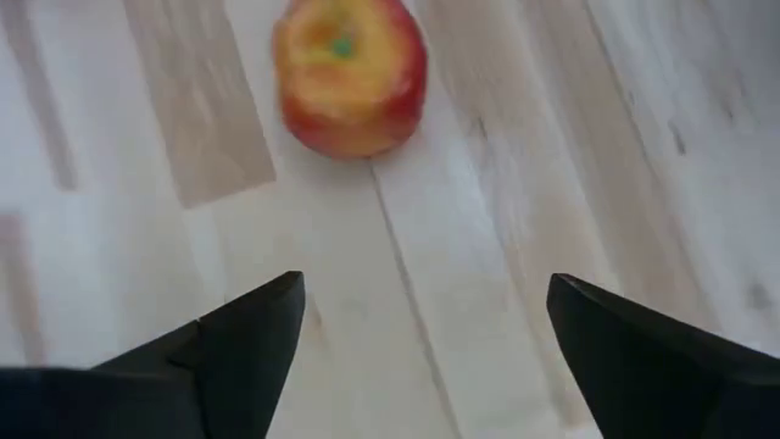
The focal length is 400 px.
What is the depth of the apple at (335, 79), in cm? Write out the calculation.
True size ≈ 4.9 cm
Endpoints: (277, 79), (425, 79)
Apparent size = 425 - 277 = 148 px
Distance from the camera = focal length × true size / apparent size = 400 × 4.9 / 148 = 13.2 cm
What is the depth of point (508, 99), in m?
0.180
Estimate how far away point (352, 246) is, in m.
0.176
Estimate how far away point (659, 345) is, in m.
0.068
